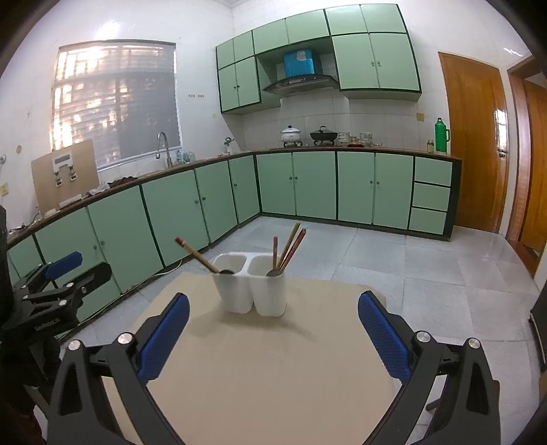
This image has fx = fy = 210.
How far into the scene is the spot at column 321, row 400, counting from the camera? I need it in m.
0.246 meters

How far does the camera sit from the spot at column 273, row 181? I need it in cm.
231.1 centimeters

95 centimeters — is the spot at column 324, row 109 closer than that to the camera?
no

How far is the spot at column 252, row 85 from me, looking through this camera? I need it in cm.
200.1 centimeters

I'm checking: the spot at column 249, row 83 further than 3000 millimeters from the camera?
no

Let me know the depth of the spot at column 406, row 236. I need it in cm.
170.6 centimeters

